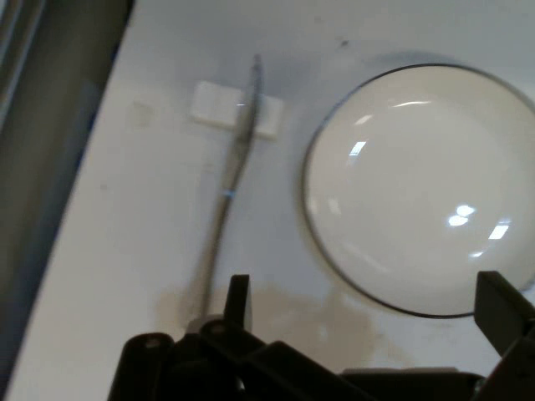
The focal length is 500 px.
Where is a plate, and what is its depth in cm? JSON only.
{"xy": [418, 184], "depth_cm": 39.2}
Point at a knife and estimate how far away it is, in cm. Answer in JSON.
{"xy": [229, 179], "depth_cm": 41.7}
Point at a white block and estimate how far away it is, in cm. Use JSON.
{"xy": [220, 107], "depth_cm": 41.0}
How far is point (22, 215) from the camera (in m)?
0.753
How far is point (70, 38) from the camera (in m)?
0.743
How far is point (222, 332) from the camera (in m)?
0.125
